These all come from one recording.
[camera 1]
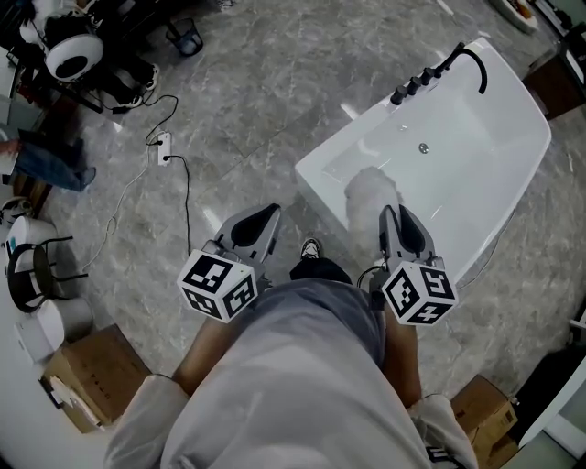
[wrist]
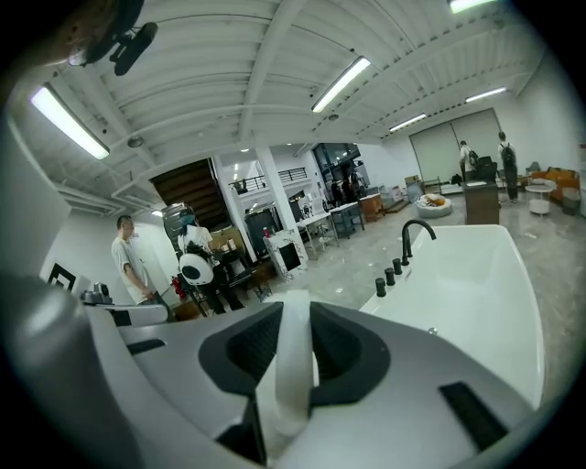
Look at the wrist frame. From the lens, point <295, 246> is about 2.34 meters away.
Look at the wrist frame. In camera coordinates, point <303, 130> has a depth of 2.91 meters.
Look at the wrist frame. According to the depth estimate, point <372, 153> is 4.42 meters from the camera.
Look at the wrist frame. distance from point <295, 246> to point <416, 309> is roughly 1.98 meters
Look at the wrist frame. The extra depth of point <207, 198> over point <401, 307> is 2.73 meters.
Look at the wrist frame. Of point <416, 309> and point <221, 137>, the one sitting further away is point <221, 137>.
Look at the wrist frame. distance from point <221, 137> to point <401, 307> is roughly 3.27 meters
